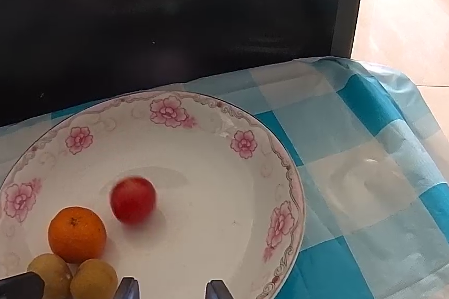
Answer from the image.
**Seen from the camera, is the motion left or right when the hand shifts sideways from where the red tomato located at 132,196 is to where the small tan fruit located at 50,267 is? Answer in JSON.**
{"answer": "left"}

**Suppose a haze effect is added that grows stronger toward the top of the picture; which of the small tan fruit located at 50,267 or the red tomato located at 132,196 looks hazier? Answer in JSON.**
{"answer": "the red tomato"}

**Moving sideways at a steady speed, the small tan fruit located at 50,267 would exit the picture slowest by heading which way, right or left? Answer in JSON.**
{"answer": "right"}

**Would the red tomato located at 132,196 be on the right or left hand side of a person facing the camera head-on? Answer in JSON.**
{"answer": "right"}

